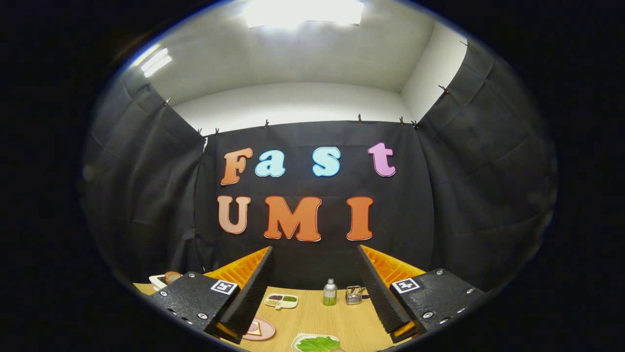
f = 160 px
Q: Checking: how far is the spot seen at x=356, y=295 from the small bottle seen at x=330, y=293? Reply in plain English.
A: They're about 0.122 m apart.
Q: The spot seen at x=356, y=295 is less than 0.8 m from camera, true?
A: Yes.
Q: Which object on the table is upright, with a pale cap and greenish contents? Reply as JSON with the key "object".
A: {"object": "bottle"}
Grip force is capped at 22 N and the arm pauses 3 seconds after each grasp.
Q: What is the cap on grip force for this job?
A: 22 N
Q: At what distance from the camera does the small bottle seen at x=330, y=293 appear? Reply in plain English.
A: Roughly 0.526 m from the viewpoint.
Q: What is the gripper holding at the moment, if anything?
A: nothing, it's empty
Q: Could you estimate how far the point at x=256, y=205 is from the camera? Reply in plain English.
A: Roughly 1.004 m from the viewpoint.
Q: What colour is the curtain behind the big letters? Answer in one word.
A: black
